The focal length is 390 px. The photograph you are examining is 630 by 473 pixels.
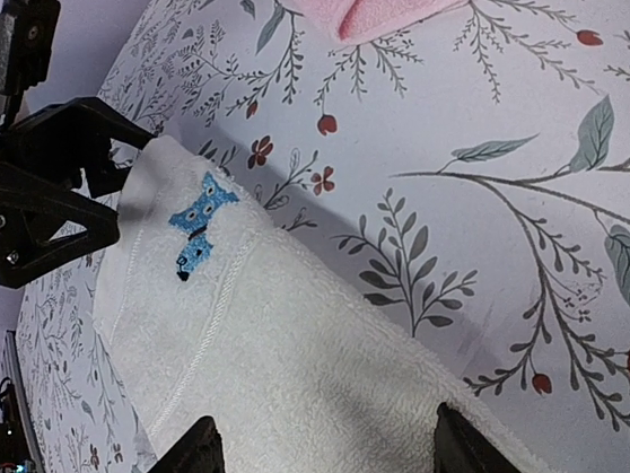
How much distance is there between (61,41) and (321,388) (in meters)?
0.578

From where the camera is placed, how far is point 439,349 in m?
0.108

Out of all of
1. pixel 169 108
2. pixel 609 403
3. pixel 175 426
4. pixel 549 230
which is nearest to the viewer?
pixel 609 403

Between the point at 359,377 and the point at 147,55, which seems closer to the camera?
the point at 359,377

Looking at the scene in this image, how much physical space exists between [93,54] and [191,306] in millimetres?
510

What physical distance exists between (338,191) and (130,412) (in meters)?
0.182

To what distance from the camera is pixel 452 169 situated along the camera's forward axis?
120 mm

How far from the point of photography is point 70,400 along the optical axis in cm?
26.5

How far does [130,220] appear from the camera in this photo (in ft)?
0.617

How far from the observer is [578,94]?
0.097 meters

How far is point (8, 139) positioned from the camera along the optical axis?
159mm

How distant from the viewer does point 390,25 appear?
149 millimetres

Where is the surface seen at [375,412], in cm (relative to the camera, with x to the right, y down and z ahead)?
(1.7, 5.0, 10.1)

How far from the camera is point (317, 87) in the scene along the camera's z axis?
16.9 centimetres

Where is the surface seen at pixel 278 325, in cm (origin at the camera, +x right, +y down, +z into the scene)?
(-1.2, 3.0, 12.6)

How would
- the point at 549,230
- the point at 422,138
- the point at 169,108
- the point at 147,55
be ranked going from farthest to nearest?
the point at 147,55, the point at 169,108, the point at 422,138, the point at 549,230

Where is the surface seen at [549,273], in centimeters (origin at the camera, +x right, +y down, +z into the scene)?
(6.5, 1.0, 9.4)

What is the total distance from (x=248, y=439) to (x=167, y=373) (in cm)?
5.7

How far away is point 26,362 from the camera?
38.3 centimetres

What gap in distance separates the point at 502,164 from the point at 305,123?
9.1cm

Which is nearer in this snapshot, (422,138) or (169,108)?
(422,138)

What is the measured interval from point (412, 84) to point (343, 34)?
5.0 cm
